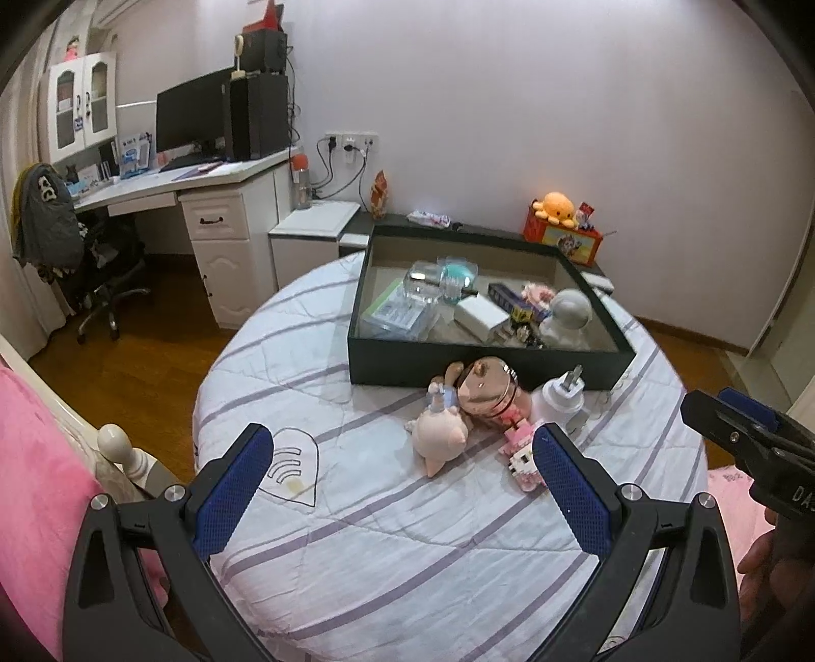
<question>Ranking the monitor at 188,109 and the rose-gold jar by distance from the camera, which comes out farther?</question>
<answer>monitor</answer>
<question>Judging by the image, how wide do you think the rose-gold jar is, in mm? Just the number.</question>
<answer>44</answer>
